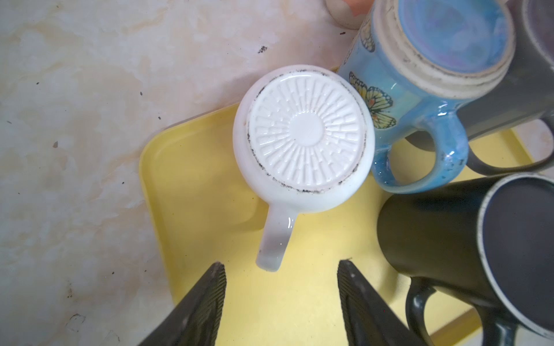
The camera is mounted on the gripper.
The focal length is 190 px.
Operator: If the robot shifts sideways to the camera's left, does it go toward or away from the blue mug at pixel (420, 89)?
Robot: away from
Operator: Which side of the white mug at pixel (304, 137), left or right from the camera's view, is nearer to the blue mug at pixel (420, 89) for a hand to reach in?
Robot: right
